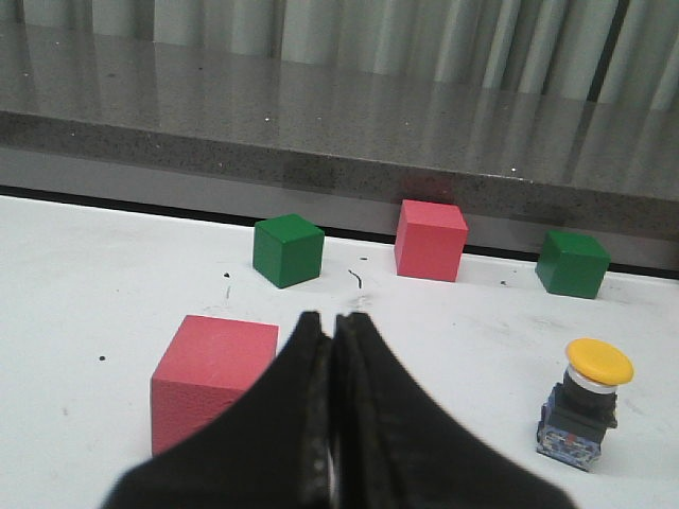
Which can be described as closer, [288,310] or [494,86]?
[288,310]

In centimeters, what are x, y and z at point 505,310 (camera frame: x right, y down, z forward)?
(15.6, 7.5, 49.2)

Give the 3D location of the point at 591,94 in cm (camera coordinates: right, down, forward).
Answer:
(54.6, -29.6, 114.1)

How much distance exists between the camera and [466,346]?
43.3cm

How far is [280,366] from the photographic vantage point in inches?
3.69

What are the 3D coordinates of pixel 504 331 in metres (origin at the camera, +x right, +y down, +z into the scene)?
(0.144, 0.088, 0.459)

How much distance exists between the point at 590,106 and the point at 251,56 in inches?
27.58

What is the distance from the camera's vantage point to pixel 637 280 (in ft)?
1.91

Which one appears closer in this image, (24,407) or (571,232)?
(24,407)

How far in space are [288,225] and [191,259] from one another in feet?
0.34

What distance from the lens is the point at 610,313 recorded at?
0.51 metres

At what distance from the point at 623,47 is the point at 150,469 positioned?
4.090 ft

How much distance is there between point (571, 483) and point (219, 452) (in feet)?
1.06

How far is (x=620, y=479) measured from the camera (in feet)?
1.07

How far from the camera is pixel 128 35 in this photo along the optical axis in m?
1.13

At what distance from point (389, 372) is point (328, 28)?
3.668 feet

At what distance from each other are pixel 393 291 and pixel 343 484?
0.41 meters

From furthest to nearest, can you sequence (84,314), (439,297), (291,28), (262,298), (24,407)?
(291,28) → (439,297) → (262,298) → (84,314) → (24,407)

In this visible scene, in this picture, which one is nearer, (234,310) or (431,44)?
(234,310)

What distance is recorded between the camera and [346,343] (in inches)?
4.18

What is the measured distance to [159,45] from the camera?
3.554 ft

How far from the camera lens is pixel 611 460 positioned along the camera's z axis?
0.34m

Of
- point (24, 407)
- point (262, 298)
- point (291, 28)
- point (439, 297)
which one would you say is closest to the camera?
point (24, 407)
